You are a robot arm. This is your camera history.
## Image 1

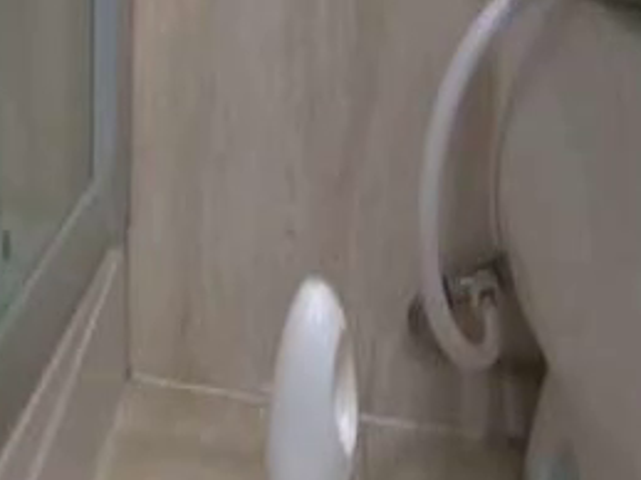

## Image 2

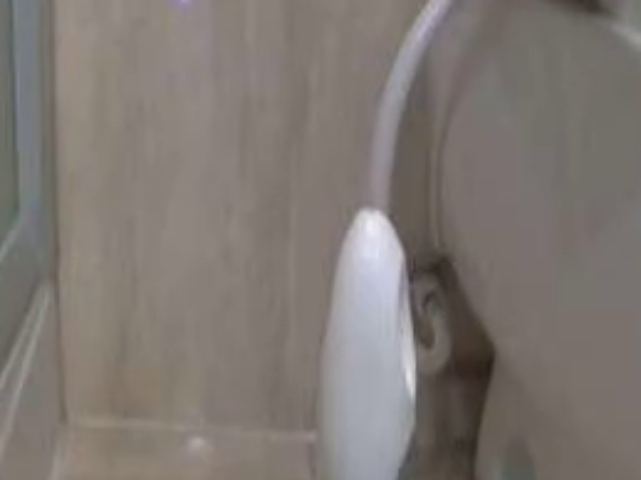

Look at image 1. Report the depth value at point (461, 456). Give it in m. 0.775 m
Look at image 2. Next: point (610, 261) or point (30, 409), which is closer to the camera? point (610, 261)
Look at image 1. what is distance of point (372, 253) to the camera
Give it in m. 0.742 m
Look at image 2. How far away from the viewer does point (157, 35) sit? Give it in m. 0.675 m
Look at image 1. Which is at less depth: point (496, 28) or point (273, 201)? point (496, 28)
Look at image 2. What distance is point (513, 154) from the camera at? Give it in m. 0.531 m
